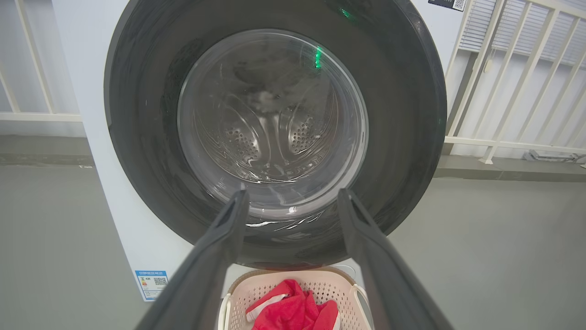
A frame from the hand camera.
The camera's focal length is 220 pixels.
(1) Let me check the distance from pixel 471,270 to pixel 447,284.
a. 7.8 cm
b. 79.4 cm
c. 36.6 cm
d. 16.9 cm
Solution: d.
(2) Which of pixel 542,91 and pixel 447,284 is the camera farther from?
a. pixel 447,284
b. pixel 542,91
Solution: b.
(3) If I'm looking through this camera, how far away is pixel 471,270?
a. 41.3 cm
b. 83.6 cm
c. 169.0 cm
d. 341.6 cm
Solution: b.
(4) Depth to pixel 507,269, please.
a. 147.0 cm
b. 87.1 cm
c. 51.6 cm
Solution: b.
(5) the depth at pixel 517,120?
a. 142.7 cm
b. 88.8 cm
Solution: a.
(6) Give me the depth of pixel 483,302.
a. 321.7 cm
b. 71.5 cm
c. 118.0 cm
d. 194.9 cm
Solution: b.
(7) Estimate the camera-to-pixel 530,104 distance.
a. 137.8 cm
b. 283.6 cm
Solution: a.
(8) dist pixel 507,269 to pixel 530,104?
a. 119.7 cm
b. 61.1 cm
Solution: a.
